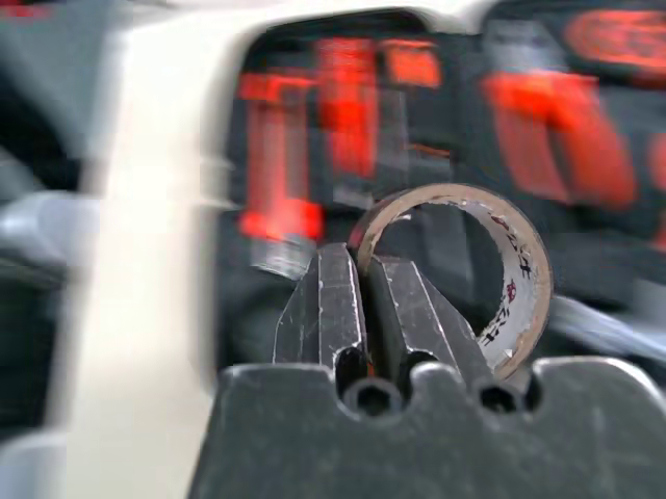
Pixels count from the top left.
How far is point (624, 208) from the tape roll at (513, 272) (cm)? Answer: It comes to 13.0 cm.
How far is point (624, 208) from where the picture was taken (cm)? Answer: Looks like 19.6 cm.
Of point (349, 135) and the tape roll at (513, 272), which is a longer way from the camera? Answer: That's point (349, 135).
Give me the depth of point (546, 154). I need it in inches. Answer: Estimated at 8.5 in.
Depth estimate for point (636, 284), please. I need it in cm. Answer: Maybe 18.0 cm.
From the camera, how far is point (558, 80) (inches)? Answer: It's roughly 9.2 in from the lens.
